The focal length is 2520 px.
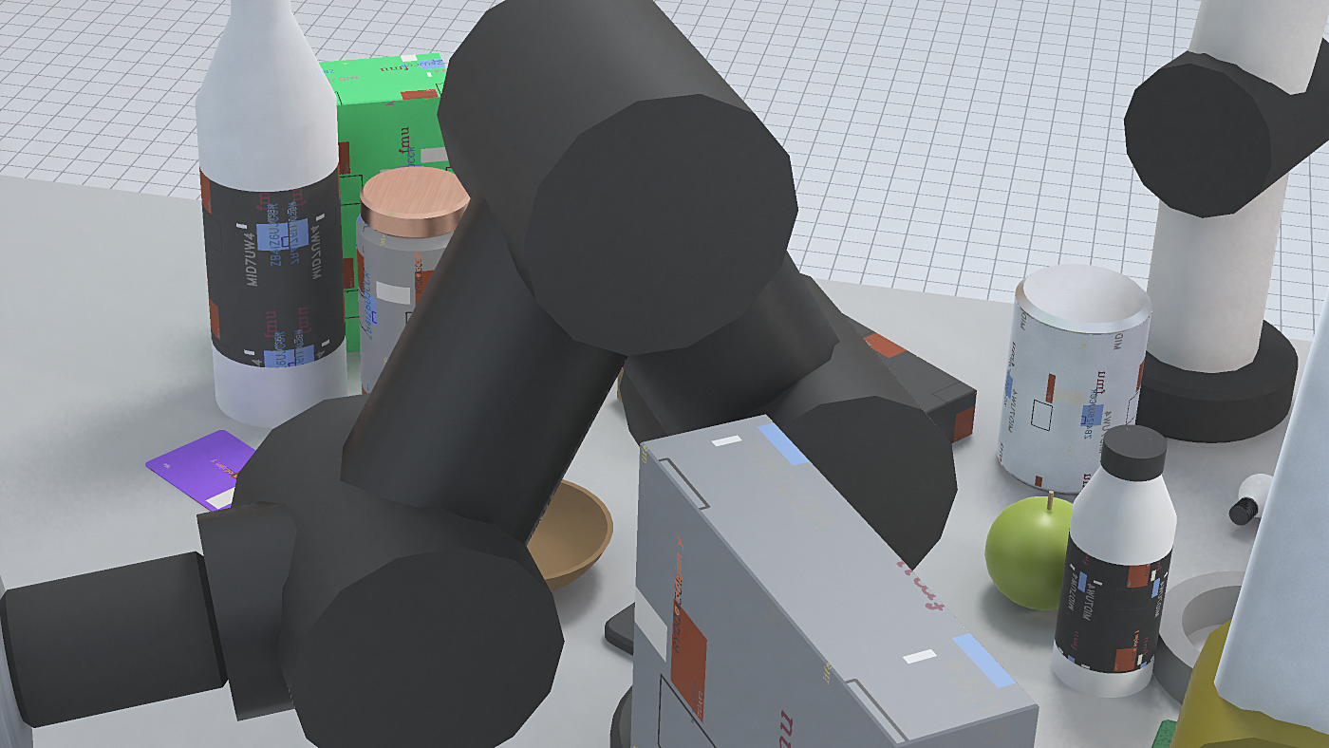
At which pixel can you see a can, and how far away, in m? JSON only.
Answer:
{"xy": [1070, 372], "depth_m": 1.352}

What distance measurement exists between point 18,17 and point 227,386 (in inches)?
101.33

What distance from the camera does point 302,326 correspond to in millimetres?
1401

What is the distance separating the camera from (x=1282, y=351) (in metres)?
1.47

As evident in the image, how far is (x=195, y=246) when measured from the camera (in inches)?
63.50

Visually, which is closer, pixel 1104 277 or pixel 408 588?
pixel 408 588

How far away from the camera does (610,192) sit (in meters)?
0.92

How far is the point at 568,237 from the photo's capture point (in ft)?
3.01

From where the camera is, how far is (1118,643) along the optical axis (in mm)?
1225

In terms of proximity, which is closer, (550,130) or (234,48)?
(550,130)

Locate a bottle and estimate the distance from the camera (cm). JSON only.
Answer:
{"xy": [1116, 569], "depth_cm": 120.3}

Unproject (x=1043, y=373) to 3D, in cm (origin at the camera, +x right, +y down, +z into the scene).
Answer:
(20.5, 0.0, 136.0)

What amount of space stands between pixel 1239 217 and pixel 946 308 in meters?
0.23

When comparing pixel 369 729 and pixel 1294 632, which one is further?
pixel 369 729

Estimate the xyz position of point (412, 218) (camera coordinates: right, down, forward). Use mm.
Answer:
(-133, -82, 1334)

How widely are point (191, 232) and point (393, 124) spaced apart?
0.25 metres

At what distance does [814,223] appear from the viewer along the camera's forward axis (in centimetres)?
333.3

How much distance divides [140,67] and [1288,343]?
8.273ft

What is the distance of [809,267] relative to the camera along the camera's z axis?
3228 mm
